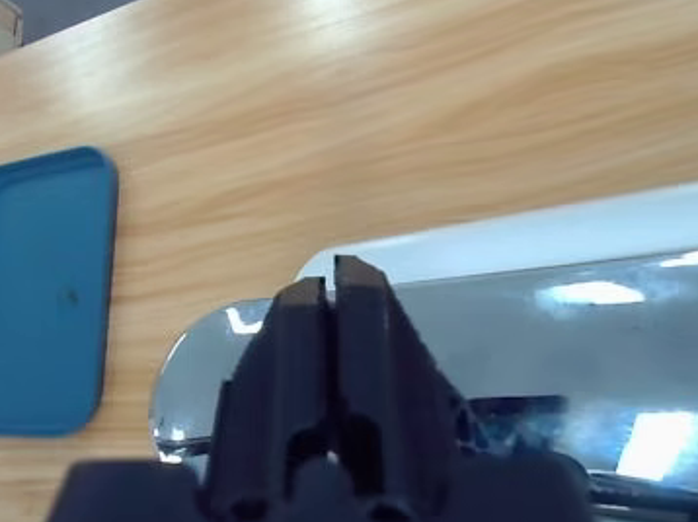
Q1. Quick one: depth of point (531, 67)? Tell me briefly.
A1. The image puts point (531, 67) at a depth of 14.2 in.

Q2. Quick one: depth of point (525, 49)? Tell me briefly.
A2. The image puts point (525, 49) at a depth of 14.4 in.

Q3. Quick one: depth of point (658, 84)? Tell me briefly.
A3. The image puts point (658, 84) at a depth of 13.1 in.

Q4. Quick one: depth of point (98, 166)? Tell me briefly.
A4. The image puts point (98, 166) at a depth of 18.4 in.

